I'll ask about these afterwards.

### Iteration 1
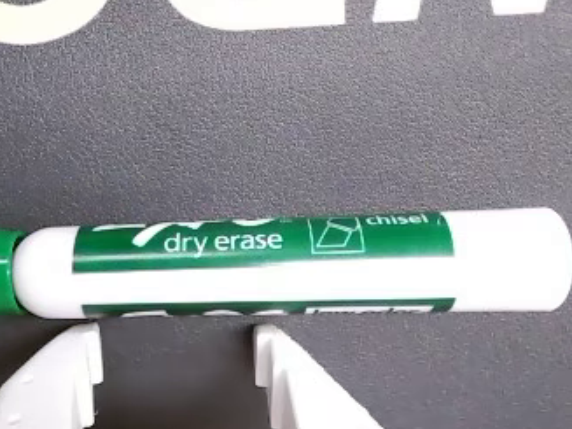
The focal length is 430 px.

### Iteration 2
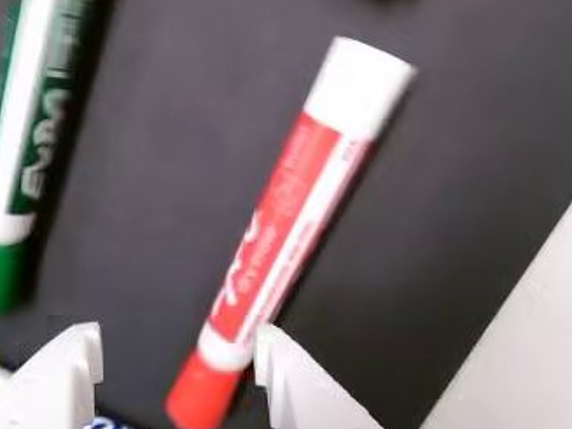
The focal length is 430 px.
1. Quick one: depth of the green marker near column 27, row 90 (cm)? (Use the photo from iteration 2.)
10.9 cm
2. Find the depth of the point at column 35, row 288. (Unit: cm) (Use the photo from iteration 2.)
14.1 cm
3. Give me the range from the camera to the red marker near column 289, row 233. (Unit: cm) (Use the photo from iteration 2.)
12.3 cm
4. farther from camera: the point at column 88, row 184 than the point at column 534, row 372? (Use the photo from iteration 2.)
no
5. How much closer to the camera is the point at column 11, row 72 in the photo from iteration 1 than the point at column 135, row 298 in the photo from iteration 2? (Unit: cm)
4.1 cm
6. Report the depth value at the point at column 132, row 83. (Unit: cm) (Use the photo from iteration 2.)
12.1 cm
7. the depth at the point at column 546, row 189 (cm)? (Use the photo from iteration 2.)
13.4 cm
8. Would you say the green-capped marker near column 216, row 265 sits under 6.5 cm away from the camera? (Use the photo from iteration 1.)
no
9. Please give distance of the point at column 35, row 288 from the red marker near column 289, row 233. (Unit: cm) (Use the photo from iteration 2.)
9.4 cm
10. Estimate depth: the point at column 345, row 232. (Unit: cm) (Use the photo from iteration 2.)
13.6 cm
